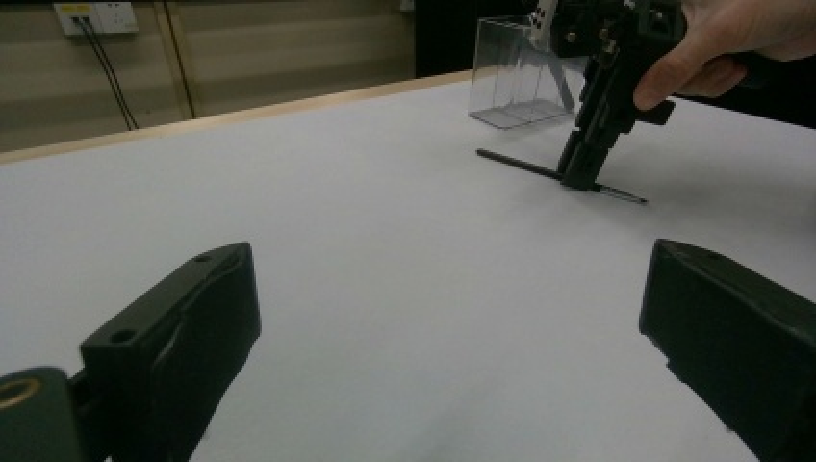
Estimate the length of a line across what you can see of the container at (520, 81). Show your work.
Actual size ~ 10.0 cm
Edges: (472, 74), (564, 74)
Apparent size = 564 - 472 = 92 px
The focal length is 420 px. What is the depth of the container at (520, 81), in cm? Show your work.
Depth = focal length * actual size / apparent size = 420 * 10.0 / 92 = 45.7 cm
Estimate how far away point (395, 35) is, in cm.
177.1
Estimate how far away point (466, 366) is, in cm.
19.7
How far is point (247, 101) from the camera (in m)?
1.515
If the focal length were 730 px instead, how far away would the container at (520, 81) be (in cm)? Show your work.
Depth = focal length * actual size / apparent size = 730 * 10.0 / 92 = 79.3 cm
